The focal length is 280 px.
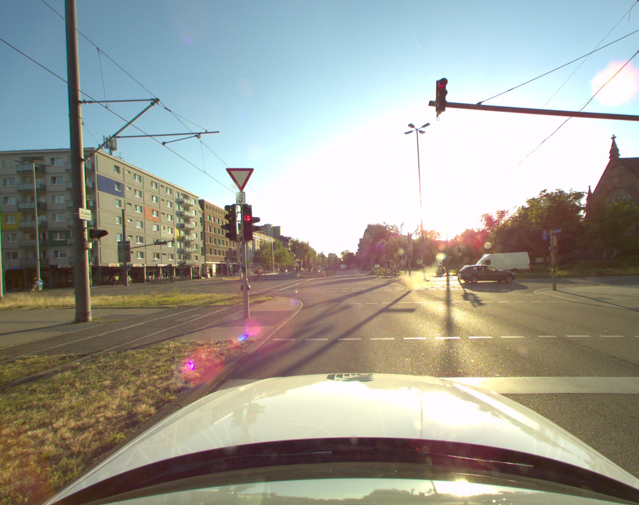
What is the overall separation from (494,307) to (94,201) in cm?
5588

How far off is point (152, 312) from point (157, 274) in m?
55.1

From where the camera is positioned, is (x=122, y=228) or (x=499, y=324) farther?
(x=122, y=228)

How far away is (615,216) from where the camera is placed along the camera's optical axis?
37.5 m

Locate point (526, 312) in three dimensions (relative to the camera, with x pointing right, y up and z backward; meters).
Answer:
(6.61, -1.89, -8.32)

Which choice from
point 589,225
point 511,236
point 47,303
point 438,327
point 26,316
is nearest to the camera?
point 438,327

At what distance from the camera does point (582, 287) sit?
602 inches

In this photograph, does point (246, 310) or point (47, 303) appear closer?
point (246, 310)

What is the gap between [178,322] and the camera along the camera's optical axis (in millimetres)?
9029

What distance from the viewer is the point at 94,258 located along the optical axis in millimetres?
46563

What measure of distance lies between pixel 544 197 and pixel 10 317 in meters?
55.6

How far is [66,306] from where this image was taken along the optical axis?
45.6 ft

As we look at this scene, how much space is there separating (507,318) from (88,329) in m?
11.8

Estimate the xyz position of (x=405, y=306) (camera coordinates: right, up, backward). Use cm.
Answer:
(325, -202, -1025)

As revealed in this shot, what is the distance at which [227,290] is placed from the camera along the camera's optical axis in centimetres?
2193

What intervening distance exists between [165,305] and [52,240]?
48.4m

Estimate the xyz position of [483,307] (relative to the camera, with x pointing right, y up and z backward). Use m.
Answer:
(5.85, -1.93, -9.40)

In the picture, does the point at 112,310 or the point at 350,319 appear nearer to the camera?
the point at 350,319

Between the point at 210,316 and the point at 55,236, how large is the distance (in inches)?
2091

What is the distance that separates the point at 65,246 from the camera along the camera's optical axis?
155 feet

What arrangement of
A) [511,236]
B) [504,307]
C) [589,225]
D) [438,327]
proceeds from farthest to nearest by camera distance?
1. [511,236]
2. [589,225]
3. [504,307]
4. [438,327]

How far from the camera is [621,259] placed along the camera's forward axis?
148ft

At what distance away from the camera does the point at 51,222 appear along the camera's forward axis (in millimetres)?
47756
